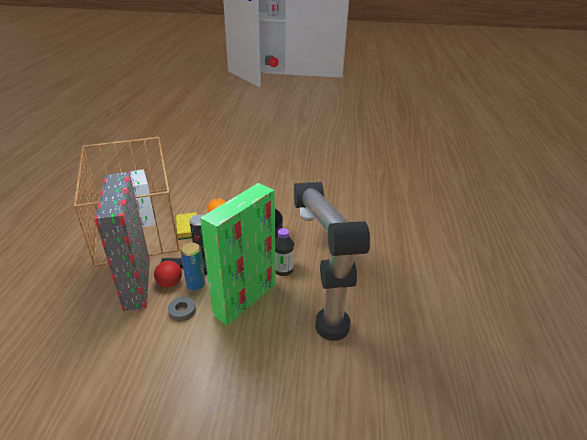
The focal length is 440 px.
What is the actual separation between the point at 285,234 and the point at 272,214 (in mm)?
129

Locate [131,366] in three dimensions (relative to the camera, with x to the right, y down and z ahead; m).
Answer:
(-0.375, 0.339, 1.007)

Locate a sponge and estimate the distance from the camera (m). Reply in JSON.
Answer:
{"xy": [183, 225], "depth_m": 1.402}

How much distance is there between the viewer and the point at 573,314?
1.161 metres

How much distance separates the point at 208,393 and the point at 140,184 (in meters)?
0.692

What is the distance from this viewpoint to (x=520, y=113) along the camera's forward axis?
7.587 feet

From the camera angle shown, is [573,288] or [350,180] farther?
[350,180]

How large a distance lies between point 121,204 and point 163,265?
24.2cm

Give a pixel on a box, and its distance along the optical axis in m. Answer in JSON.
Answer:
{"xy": [240, 251], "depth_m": 1.031}

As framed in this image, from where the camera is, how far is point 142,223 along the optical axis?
4.677 feet

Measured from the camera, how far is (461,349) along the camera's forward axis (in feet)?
3.485

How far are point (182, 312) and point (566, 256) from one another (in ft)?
3.839

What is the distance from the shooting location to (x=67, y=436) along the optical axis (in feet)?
2.859

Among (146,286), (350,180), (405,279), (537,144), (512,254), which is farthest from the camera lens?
(537,144)

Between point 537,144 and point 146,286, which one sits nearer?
point 146,286

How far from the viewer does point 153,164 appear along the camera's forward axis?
1.784m

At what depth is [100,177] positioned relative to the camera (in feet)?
5.554

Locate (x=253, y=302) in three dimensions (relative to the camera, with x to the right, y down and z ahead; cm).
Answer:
(-10.7, 22.1, 117.0)

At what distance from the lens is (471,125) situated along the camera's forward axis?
2.172 meters
